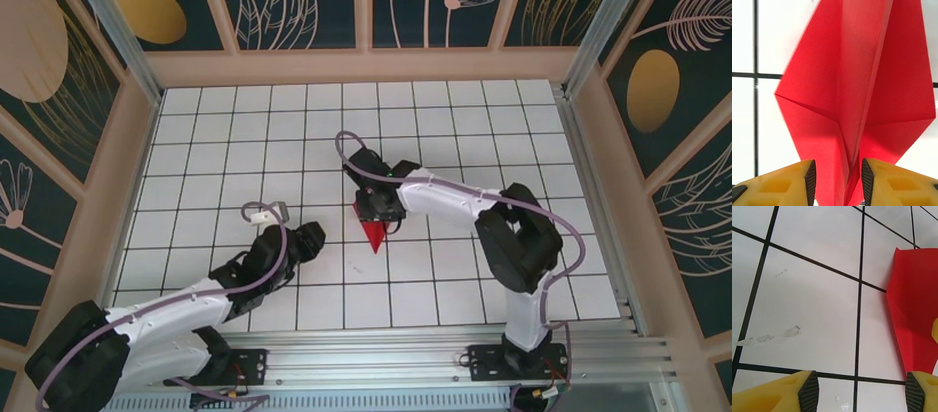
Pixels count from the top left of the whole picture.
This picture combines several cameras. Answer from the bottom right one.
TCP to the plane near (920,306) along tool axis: 15.5cm.
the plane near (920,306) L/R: Right.
